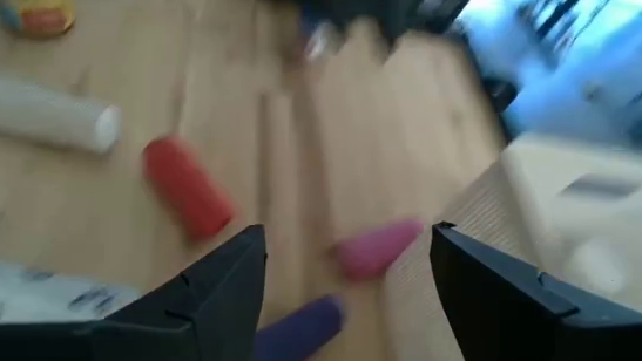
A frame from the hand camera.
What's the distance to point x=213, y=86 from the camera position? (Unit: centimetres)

roughly 47.0 cm

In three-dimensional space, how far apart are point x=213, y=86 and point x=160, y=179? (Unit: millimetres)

roughly 165 mm

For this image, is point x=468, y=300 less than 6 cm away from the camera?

no

